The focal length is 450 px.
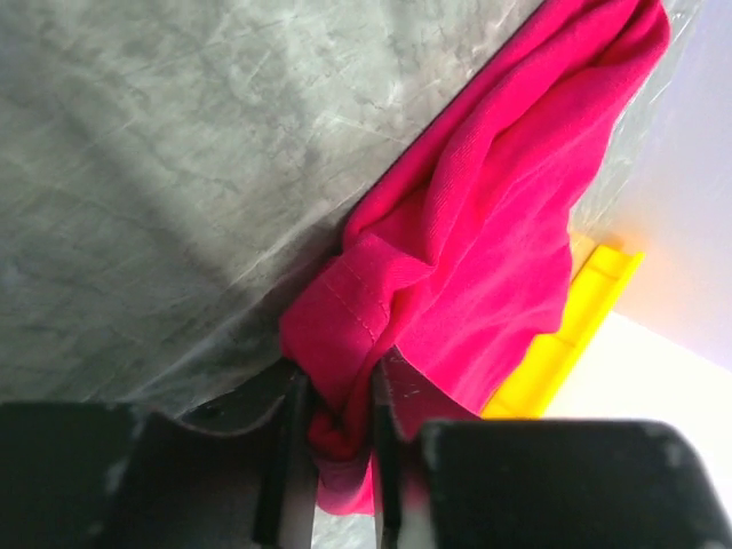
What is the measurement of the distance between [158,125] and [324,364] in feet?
0.219

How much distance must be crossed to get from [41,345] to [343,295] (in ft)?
0.215

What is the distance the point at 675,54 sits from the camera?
398 millimetres

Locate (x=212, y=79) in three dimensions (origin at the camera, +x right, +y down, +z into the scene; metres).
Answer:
(-0.027, -0.035, 0.078)

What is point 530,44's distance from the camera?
0.492 feet

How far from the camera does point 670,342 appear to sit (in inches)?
31.55

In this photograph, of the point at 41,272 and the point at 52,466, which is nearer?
the point at 52,466

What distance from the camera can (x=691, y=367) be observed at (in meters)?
0.774

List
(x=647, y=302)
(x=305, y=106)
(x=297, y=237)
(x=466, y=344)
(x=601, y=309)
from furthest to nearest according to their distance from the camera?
(x=647, y=302)
(x=601, y=309)
(x=466, y=344)
(x=297, y=237)
(x=305, y=106)

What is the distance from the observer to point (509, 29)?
0.482 ft

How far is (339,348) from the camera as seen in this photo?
0.114 m

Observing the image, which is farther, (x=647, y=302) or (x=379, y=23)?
(x=647, y=302)

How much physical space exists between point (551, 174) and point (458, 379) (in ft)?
0.367

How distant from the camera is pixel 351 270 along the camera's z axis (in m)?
0.120

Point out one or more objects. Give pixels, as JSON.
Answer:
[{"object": "crimson t-shirt", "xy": [480, 240]}]

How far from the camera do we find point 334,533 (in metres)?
0.311

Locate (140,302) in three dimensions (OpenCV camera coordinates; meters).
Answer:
(-0.045, 0.005, 0.089)
